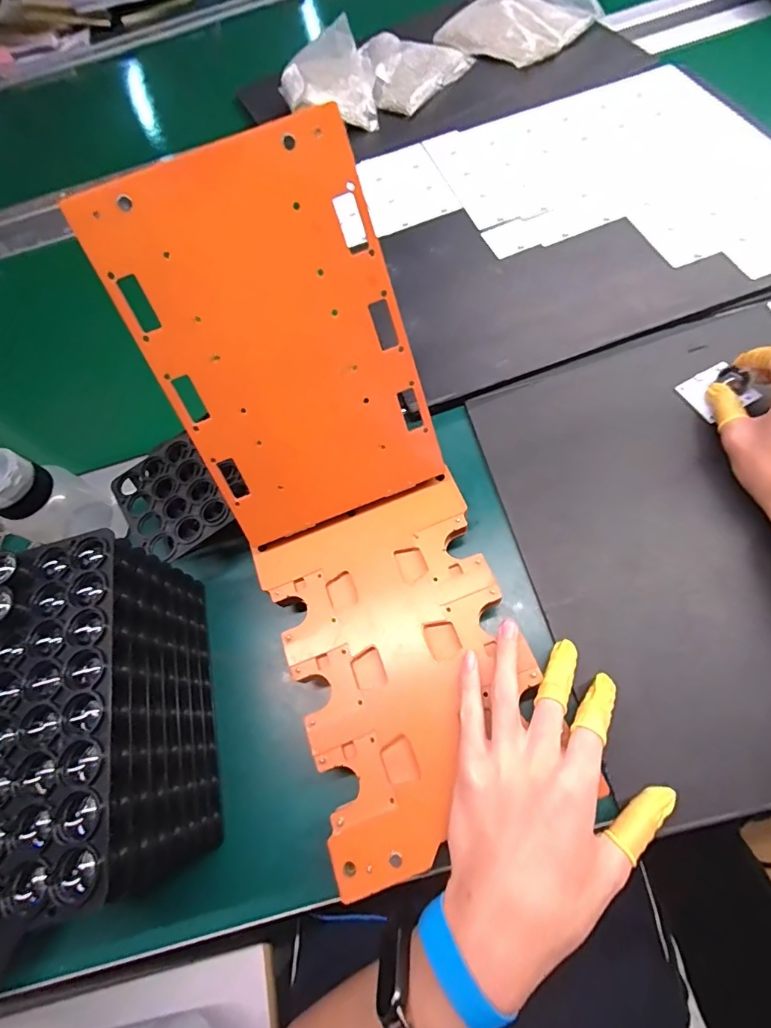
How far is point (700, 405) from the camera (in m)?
0.373
